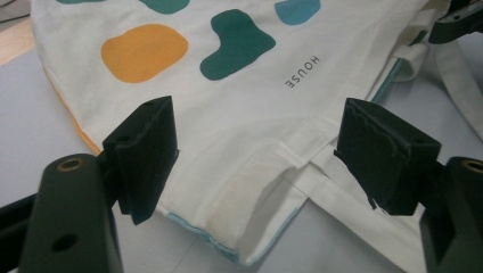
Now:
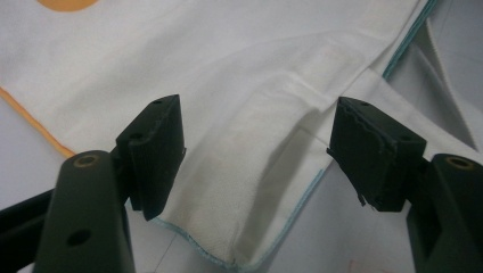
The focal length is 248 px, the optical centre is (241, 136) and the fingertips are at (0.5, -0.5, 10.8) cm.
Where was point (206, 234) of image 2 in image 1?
[221, 232]
